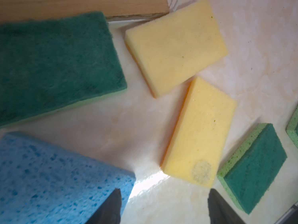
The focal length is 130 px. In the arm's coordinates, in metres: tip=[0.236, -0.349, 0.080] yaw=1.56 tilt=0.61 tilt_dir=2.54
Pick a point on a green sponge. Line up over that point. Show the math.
Green sponge: at (43, 66)
Where the gripper would land: (144, 166)
Error right in the image ≈ -0.088 m
Error up in the image ≈ 0.092 m
Image right, in the arm's axes = (cos(yaw), sin(yaw)) = (cos(1.56), sin(1.56)) = (0.011, 1.000)
Image up, in the arm's axes = (-sin(yaw), cos(yaw)) = (-1.000, 0.011)
Move = error right × image right + error up × image up = -0.088 × (0.011, 1.000) + 0.092 × (-1.000, 0.011) = (-0.093, -0.087) m
New position = tip + move = (0.236, -0.349) + (-0.093, -0.087) = (0.143, -0.436) m
Distance to move = √((-0.093)² + (-0.087)²) = 0.127 m
Already lined up (within 0.02 m)? 0.127 ≥ 0.02, so no
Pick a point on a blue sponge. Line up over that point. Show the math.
Blue sponge: at (40, 182)
Where the gripper would land: (144, 166)
Error right in the image ≈ -0.093 m
Error up in the image ≈ 0.001 m
Image right, in the arm's axes = (cos(yaw), sin(yaw)) = (cos(1.56), sin(1.56)) = (0.011, 1.000)
Image up, in the arm's axes = (-sin(yaw), cos(yaw)) = (-1.000, 0.011)
Move = error right × image right + error up × image up = -0.093 × (0.011, 1.000) + 0.001 × (-1.000, 0.011) = (-0.002, -0.093) m
New position = tip + move = (0.236, -0.349) + (-0.002, -0.093) = (0.234, -0.442) m
Distance to move = √((-0.002)² + (-0.093)²) = 0.093 m
Already lined up (within 0.02 m)? 0.093 ≥ 0.02, so no
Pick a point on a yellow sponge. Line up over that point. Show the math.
Yellow sponge: at (198, 132)
Where the gripper would land: (144, 166)
Error right in the image ≈ 0.062 m
Error up in the image ≈ 0.037 m
Image right, in the arm's axes = (cos(yaw), sin(yaw)) = (cos(1.56), sin(1.56)) = (0.011, 1.000)
Image up, in the arm's axes = (-sin(yaw), cos(yaw)) = (-1.000, 0.011)
Move = error right × image right + error up × image up = 0.062 × (0.011, 1.000) + 0.037 × (-1.000, 0.011) = (-0.036, 0.062) m
New position = tip + move = (0.236, -0.349) + (-0.036, 0.062) = (0.200, -0.287) m
Distance to move = √((-0.036)² + 0.062²) = 0.072 m
Already lined up (within 0.02 m)? 0.072 ≥ 0.02, so no
